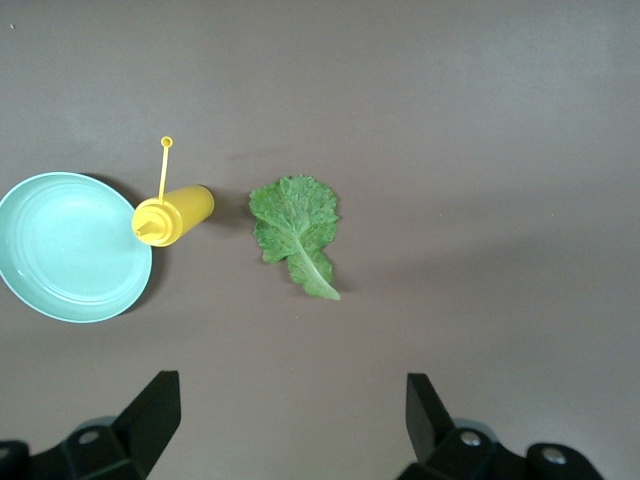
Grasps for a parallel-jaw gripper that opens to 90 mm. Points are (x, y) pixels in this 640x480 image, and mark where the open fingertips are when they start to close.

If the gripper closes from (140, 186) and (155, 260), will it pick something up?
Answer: Yes

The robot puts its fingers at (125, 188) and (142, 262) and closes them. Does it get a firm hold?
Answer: No

